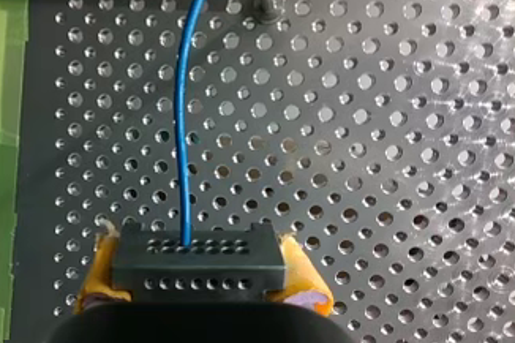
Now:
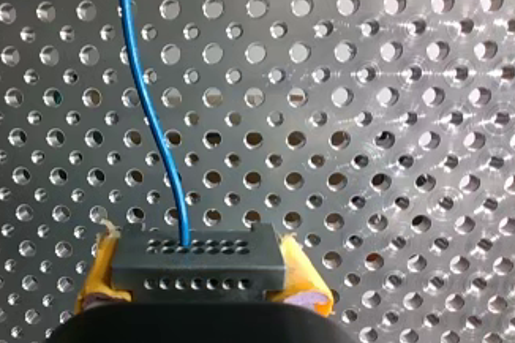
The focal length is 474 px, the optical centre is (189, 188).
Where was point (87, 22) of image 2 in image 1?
[226, 116]
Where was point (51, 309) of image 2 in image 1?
hidden
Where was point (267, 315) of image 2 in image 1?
on the gripper
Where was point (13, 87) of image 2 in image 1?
[161, 159]
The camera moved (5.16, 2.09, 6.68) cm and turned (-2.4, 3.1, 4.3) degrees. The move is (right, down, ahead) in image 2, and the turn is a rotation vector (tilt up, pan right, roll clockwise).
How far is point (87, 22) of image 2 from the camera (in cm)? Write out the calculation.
In image 1: (226, 116)
Lens distortion: small
With the camera's turn undone = (226, 116) rotated by (2.4, -3.1, -4.3) degrees = (194, 94)
Shift in x = 194 - 87 = 107 px
Pixels from centre = 194 - 189 = 5 px
Depth = (focal length × move right - pixels from centre × move ahead) / shift = (474 × 5.16 - 5 × 6.68) / 107 = (2445.84 - 33.4) / 107 = 2412.44 / 107 = 22.5 cm
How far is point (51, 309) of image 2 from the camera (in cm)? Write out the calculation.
In image 1: hidden, so can't triangulate
Depth ≈ 26.4 cm
